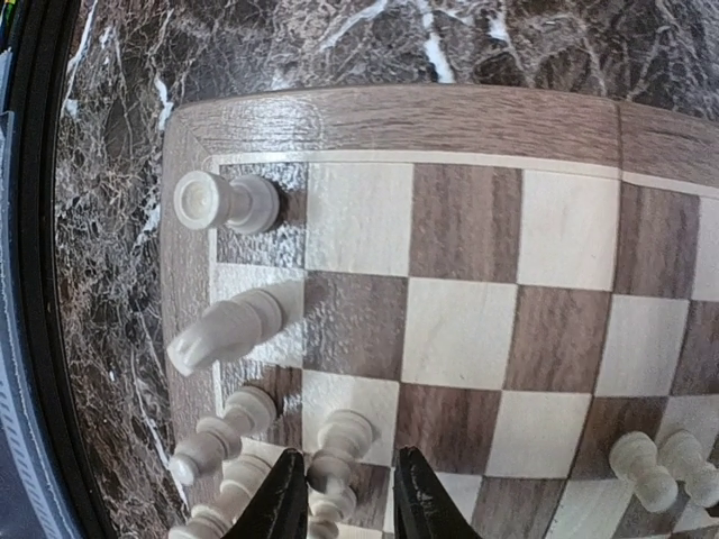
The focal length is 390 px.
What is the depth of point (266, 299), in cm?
11.0
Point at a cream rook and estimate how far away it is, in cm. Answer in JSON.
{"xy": [226, 202], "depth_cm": 8.3}
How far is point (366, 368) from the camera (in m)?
0.109
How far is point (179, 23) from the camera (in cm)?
13.7
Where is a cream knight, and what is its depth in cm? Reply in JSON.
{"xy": [230, 326], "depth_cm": 8.8}
